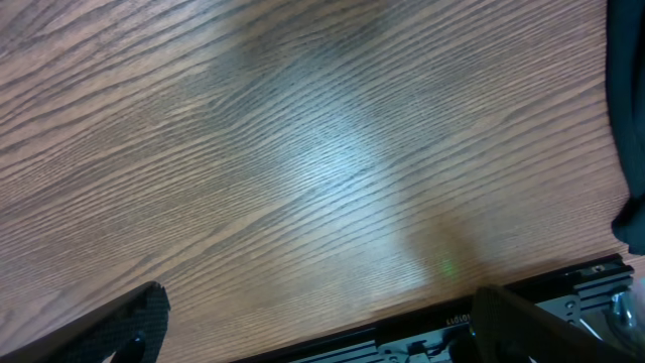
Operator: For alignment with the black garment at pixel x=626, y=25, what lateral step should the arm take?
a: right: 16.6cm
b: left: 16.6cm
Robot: a
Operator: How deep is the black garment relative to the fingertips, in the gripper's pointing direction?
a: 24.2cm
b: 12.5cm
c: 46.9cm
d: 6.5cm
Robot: b
